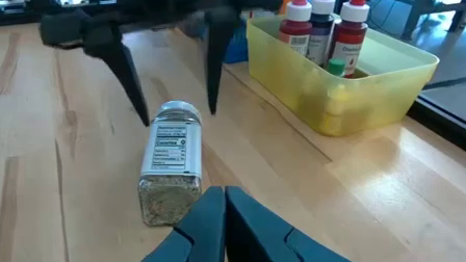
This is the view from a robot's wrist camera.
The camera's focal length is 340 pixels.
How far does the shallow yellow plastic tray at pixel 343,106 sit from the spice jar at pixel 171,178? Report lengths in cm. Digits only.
18.3
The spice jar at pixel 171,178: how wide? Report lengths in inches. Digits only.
1.6
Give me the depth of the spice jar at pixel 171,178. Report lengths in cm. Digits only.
22.4
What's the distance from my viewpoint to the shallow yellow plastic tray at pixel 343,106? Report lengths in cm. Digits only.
30.9
